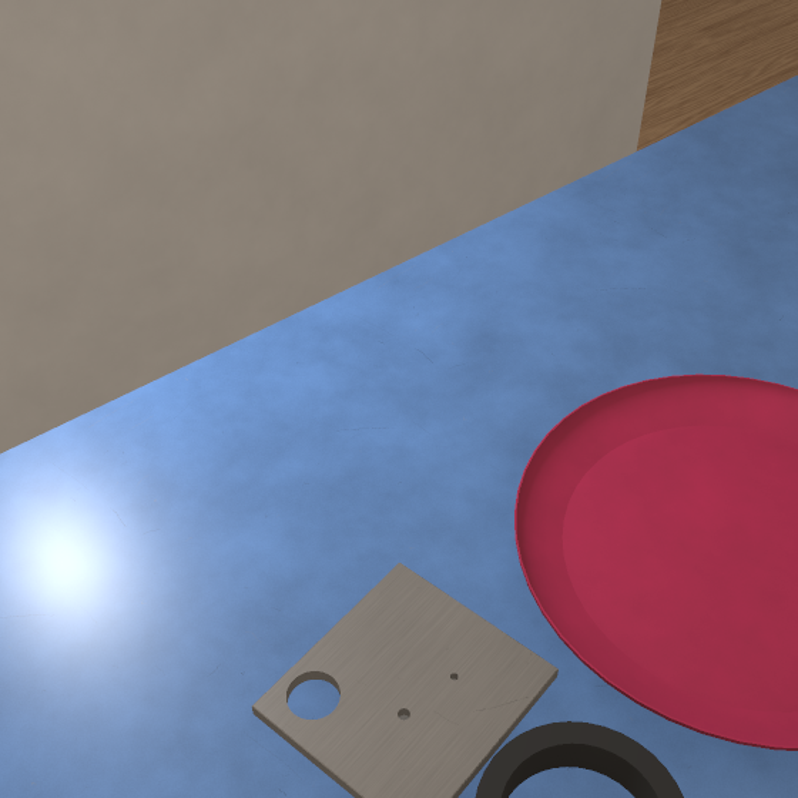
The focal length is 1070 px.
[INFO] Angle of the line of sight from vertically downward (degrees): 46
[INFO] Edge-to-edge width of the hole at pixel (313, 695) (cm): 2.8
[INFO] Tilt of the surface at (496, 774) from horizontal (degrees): 0
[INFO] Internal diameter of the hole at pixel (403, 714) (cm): 0.7
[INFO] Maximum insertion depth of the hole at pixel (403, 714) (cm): 0.7
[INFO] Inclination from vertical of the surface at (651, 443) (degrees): 90
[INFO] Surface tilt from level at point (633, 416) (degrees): 21
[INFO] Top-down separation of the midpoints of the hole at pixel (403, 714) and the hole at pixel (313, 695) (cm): 4.8
